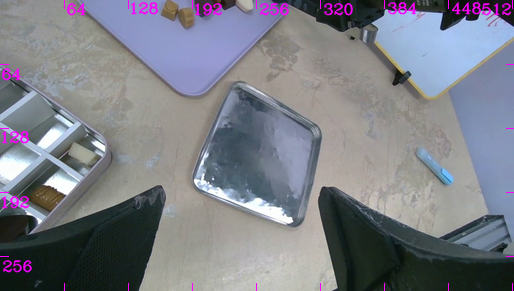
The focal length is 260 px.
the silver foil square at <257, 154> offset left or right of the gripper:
right 0.3 cm
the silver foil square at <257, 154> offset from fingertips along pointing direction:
18.5 cm
